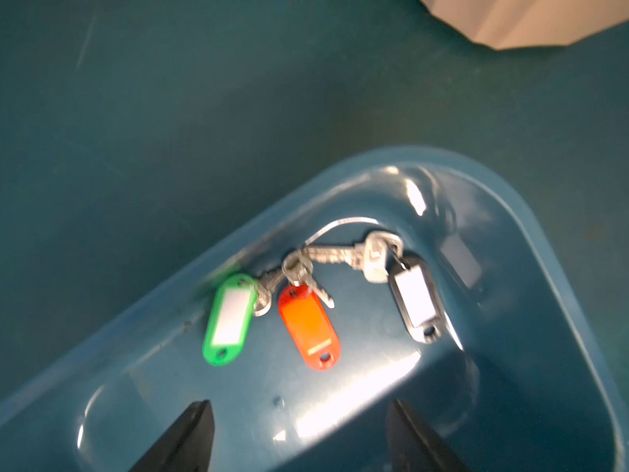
### Which way must the red-tagged key near x=308, y=330 move to reach the black-tagged key near x=414, y=297, left or right?
Right.

### Assume the green-tagged key near x=229, y=318 stays where it is. Does the gripper need to move right to align with it?
No.

### Is the black-tagged key near x=414, y=297 at a larger or smaller distance from the camera than the storage box near x=535, y=231? Say farther or closer.
Farther.

### For the storage box near x=535, y=231 to reach the red-tagged key near x=308, y=330, which depth direction relative to the camera is needed: farther or closer?
Farther.

### is the robot's hand on the left or right of the storage box near x=535, y=231 in this shot?
Left.

### From the red-tagged key near x=308, y=330, is the storage box near x=535, y=231 down or up in the frame?
Up.

